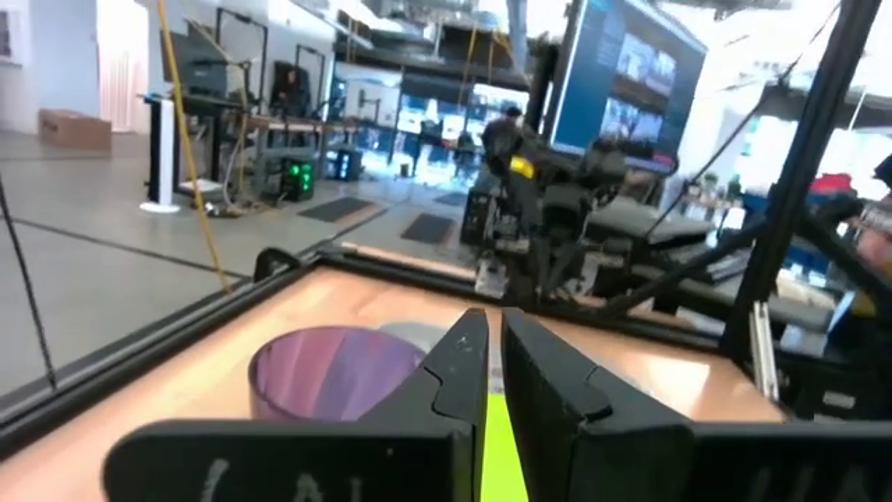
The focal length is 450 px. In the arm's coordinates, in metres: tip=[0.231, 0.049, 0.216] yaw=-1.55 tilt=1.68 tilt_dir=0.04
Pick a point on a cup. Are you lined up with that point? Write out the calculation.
Cup: at (335, 370)
Where the gripper would land if it went straight down: below the image
Gap right in the image ≈ -0.061 m
Gap up in the image ≈ 0.128 m
Image right, in the arm's axes = (cos(yaw), sin(yaw)) = (cos(-1.55), sin(-1.55)) = (0.021, -1.000)
Image up, in the arm's axes = (-sin(yaw), cos(yaw)) = (1.000, 0.021)
Move = gap right · image right + gap up · image up = -0.061 · (0.021, -1.000) + 0.128 · (1.000, 0.021) = (0.127, 0.064) m
Goal = tip + move = (0.231, 0.049) + (0.127, 0.064) = (0.358, 0.113) m
Length of the move = √(0.127² + 0.064²) = 0.142 m
Lined up (within 0.02 m)? 0.142 ≥ 0.02, so no
